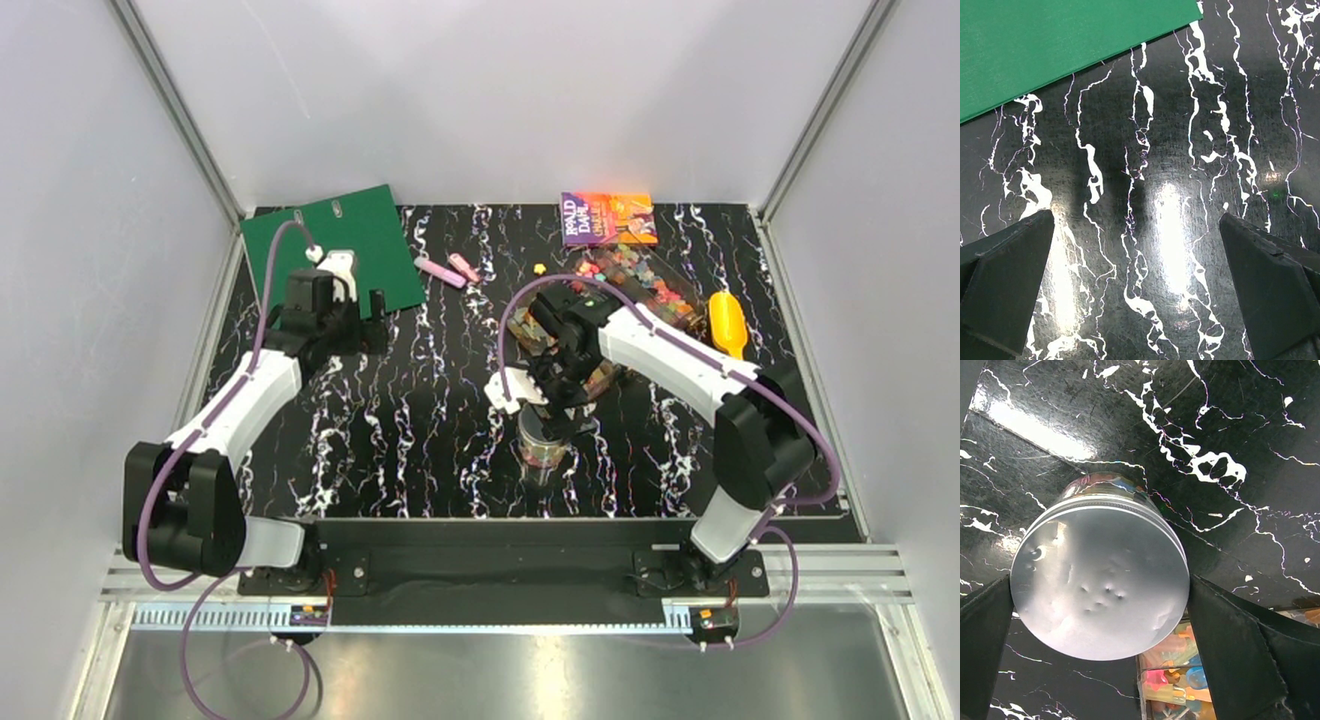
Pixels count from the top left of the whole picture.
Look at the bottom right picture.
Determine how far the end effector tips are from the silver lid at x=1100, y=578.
The fingertips are 1.3 cm from the silver lid at x=1100, y=578.
